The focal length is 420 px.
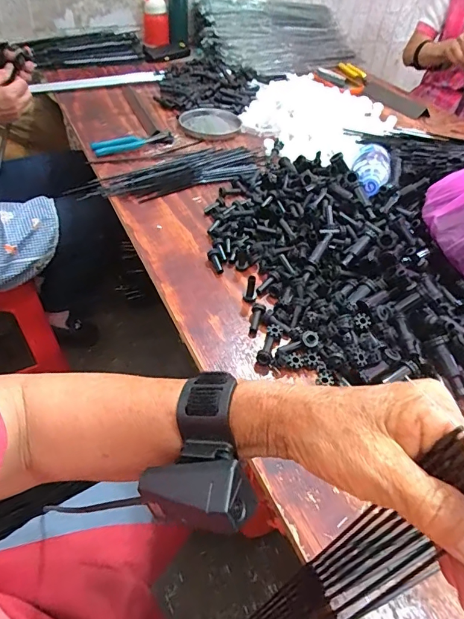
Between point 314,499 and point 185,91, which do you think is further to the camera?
point 185,91

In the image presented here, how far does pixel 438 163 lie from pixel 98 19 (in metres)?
1.086

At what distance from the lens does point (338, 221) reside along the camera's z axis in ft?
2.034

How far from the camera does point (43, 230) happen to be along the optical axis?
0.835m

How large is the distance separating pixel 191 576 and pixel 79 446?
83.5 cm

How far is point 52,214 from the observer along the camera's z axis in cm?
85.6

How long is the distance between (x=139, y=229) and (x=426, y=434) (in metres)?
0.530

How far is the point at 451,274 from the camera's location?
1.854 ft

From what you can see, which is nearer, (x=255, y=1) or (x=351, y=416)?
(x=351, y=416)

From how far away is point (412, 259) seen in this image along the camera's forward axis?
0.567 m

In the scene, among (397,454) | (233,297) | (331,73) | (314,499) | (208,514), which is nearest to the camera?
(397,454)

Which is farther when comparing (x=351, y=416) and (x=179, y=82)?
(x=179, y=82)

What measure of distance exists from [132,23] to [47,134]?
415 millimetres

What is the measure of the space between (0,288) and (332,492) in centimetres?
74.8

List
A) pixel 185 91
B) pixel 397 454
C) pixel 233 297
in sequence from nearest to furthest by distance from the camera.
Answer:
1. pixel 397 454
2. pixel 233 297
3. pixel 185 91

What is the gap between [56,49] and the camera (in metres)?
1.160

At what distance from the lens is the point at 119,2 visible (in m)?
1.253

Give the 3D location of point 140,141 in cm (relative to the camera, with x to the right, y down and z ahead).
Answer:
(-18.1, -33.1, 82.5)

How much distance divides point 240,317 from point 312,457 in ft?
1.045

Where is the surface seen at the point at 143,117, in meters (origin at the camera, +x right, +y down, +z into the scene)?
(-0.200, -0.430, 0.935)

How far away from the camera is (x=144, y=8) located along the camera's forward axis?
1.205 metres

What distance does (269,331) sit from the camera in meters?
0.508

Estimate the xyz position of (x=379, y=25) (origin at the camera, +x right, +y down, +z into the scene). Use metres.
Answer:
(0.549, -1.062, 1.586)
